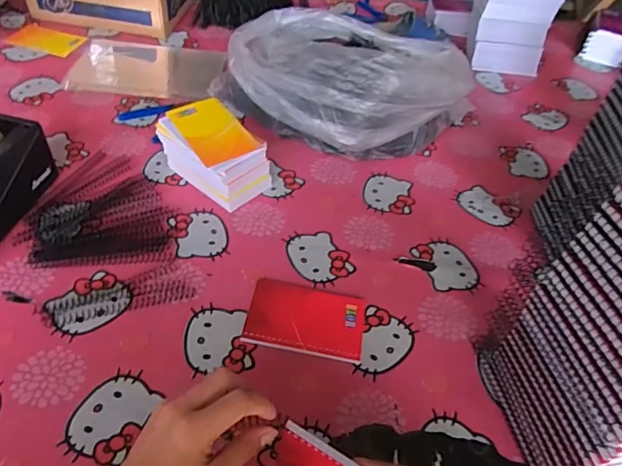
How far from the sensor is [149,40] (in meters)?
0.992

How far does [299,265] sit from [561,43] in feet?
3.172

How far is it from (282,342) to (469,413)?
0.206 metres

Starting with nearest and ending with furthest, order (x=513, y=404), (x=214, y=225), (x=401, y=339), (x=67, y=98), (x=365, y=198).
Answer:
(x=513, y=404)
(x=401, y=339)
(x=214, y=225)
(x=365, y=198)
(x=67, y=98)

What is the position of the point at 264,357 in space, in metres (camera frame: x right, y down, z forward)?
(-0.051, 0.134, 0.524)

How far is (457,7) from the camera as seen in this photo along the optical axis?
1.147 meters

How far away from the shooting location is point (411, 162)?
0.789 meters

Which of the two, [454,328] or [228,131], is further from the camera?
[228,131]

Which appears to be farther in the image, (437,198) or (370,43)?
(370,43)

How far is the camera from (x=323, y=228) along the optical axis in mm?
667

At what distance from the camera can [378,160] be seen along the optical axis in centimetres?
78.1

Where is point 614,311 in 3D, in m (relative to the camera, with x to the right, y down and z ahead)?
(0.217, 0.056, 0.359)

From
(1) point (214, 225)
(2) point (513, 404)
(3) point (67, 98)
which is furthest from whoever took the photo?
(3) point (67, 98)

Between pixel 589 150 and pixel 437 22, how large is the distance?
64.1 centimetres

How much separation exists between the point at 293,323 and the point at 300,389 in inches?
2.96

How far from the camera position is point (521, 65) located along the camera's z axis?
1.027 m

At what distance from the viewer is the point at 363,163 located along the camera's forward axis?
0.773 meters

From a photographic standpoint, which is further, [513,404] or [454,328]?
[454,328]

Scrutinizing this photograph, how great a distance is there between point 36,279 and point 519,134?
0.804 meters

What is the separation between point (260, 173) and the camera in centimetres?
68.5

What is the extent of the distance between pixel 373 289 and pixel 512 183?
33.7 cm

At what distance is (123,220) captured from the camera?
25.12 inches

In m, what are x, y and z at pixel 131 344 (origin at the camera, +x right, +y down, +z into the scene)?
(-0.191, 0.119, 0.514)
